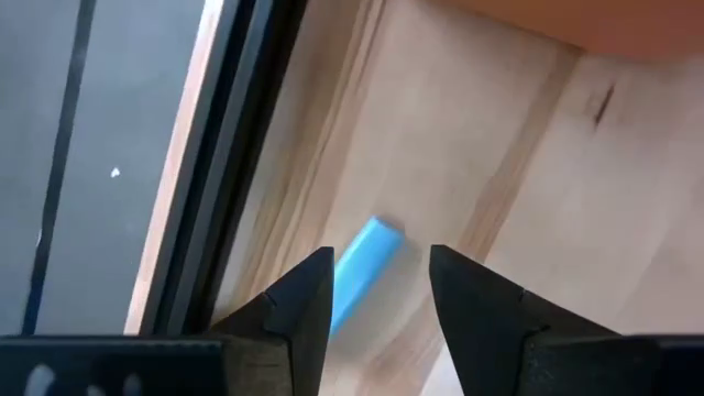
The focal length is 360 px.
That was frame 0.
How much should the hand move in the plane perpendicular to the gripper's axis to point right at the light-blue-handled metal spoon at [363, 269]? left: 0.7 cm / down: 1.0 cm
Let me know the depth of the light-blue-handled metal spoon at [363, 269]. approximately 12.5 cm
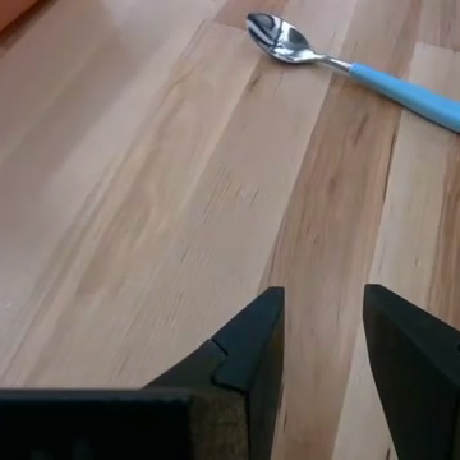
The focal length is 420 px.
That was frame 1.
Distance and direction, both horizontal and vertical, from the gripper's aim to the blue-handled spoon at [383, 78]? right: 4.1 cm / up: 5.8 cm
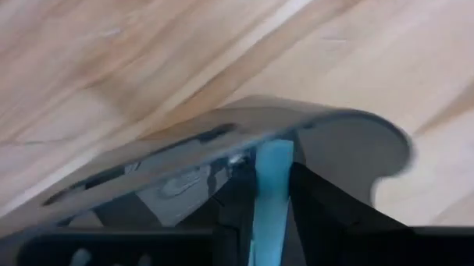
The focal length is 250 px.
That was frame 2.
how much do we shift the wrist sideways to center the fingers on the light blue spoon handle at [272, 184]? left: 0.2 cm
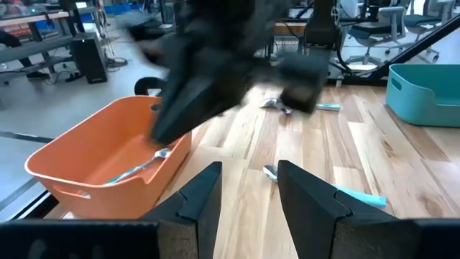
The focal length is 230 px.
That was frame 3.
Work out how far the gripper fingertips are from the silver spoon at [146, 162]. approximately 29.9 cm
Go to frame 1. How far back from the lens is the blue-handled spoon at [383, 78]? approximately 22.9 cm
